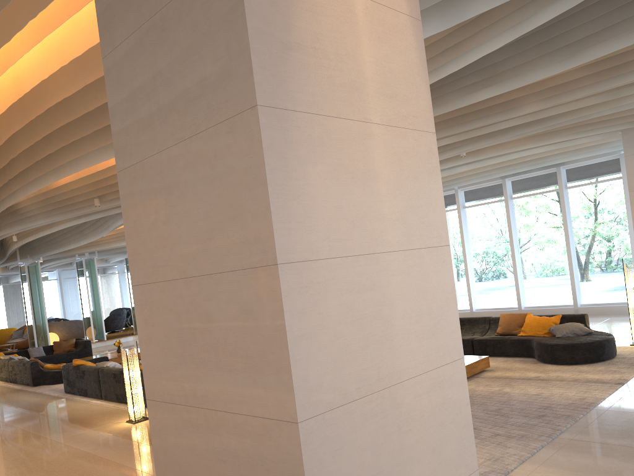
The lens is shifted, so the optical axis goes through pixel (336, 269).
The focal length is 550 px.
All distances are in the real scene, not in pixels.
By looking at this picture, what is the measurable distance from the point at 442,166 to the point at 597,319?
485 cm

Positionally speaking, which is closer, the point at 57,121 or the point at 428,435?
the point at 428,435

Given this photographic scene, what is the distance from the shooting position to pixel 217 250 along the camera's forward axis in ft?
7.91

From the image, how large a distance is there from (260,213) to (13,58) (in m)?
4.10

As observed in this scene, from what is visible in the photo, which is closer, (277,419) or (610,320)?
(277,419)

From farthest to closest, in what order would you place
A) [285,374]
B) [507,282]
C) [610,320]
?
[507,282]
[610,320]
[285,374]

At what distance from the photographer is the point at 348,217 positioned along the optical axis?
246cm

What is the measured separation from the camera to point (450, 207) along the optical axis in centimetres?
1517

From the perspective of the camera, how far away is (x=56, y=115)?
6057 millimetres

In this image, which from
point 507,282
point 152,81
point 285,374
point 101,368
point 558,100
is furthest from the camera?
point 507,282

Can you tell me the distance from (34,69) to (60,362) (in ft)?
43.0

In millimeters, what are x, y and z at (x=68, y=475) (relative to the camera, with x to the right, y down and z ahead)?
(-2862, 2194, 5872)

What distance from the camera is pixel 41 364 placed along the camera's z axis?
506 inches

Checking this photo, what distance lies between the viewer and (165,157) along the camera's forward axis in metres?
2.64

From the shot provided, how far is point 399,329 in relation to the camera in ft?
8.70

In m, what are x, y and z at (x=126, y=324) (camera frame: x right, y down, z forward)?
(-10.42, 2.72, 27.31)

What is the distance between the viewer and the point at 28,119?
19.7 ft

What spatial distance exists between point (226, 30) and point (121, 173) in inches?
44.5

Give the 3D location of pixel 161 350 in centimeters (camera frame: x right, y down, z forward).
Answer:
(-90, 42, 284)

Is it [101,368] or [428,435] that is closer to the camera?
[428,435]

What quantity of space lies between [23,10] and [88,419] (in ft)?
20.5

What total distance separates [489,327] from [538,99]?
14.5 feet

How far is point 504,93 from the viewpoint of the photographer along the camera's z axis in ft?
23.0
